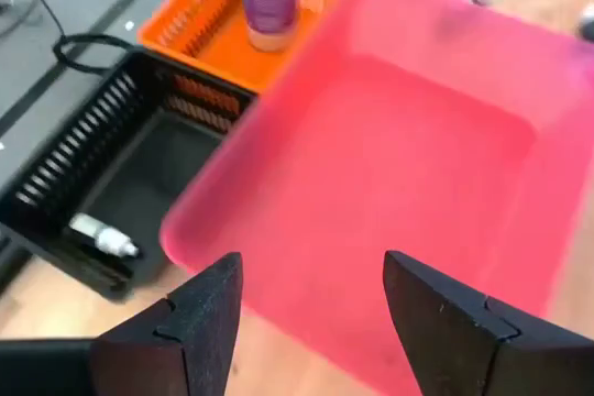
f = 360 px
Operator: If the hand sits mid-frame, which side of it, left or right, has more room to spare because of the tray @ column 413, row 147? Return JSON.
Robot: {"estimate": "left"}
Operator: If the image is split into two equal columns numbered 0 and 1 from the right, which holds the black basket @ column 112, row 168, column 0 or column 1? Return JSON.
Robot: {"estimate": "column 1"}
